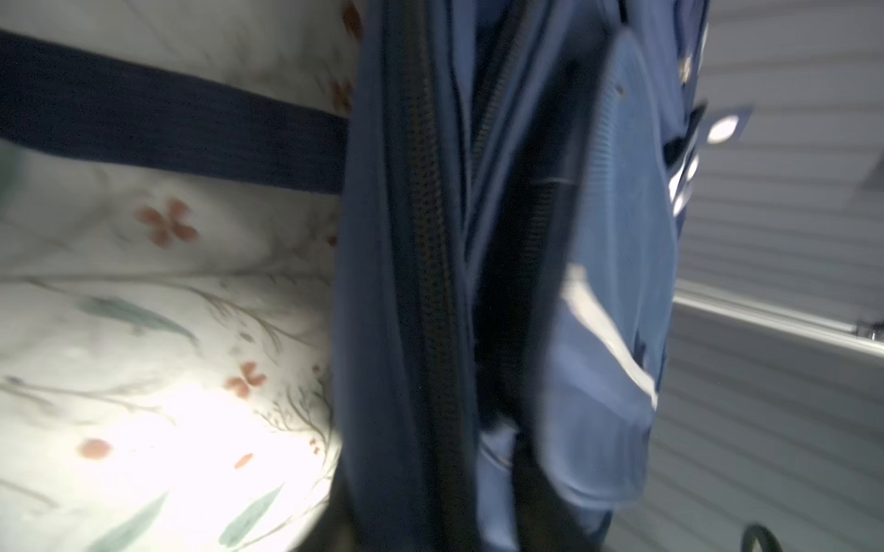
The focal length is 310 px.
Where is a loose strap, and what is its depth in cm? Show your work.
Location: (167, 129)
Endpoints: (156, 168), (179, 73)
Span in pixels = √((179 - 156)² + (168 - 73)²) = 98 px
True span ≈ 2.6 cm
Distance from the camera = focal length · true span / span in pixels = 310 · 2.6 / 98 = 8.2 cm
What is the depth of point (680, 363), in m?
0.715
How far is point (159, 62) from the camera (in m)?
0.085
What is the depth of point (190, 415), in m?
0.112
